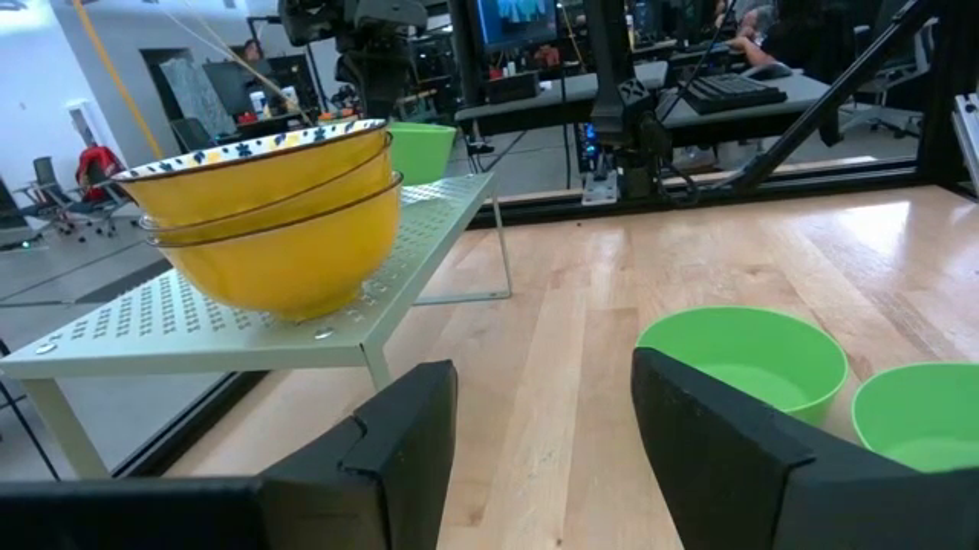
> To drag the plain green mini bowl seen at (770,353) away from the centre of the photo, which way should it be pulled, right or left?
right
> Suppose the arm on whichever side of the frame is closer handles the patterned bowl seen at (202,185). Is that the left-side arm?
yes
> Where should a robot be, left or right of the plain green mini bowl seen at (770,353), to pull it away from the side edge of the picture it's nearest?
left
